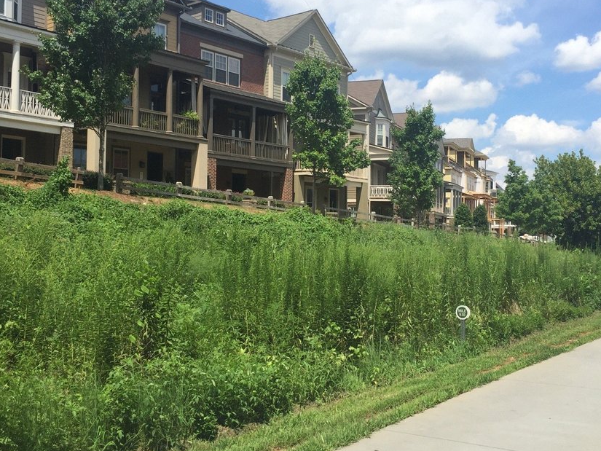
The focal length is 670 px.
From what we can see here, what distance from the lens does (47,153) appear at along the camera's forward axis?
2784 centimetres

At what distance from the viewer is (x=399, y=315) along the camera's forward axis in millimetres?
11111

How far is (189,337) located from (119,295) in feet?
3.00

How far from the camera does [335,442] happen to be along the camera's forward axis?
640 cm

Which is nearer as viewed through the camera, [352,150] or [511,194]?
[352,150]

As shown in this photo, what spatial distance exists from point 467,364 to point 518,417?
2983mm

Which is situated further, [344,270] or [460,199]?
[460,199]

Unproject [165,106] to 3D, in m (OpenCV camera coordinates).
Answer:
(-6.60, -5.80, 32.64)

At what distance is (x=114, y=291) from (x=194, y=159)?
25.5 meters

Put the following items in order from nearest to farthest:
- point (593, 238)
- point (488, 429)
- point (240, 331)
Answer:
1. point (488, 429)
2. point (240, 331)
3. point (593, 238)

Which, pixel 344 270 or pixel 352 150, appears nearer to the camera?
pixel 344 270

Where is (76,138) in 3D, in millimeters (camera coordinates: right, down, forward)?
(-9866, -3832, 29630)

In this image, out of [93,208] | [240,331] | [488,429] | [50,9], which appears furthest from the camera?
[50,9]

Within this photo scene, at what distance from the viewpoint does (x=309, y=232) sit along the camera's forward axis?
2168cm

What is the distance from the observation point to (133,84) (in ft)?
79.0

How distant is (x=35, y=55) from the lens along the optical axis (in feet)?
89.3

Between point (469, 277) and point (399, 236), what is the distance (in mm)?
6322

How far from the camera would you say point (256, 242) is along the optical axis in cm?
1188

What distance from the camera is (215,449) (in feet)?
20.5

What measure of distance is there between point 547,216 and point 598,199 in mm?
4212

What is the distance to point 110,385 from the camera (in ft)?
20.5

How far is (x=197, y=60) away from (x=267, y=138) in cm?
874

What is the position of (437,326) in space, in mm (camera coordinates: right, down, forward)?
(2426, 1789, 11935)
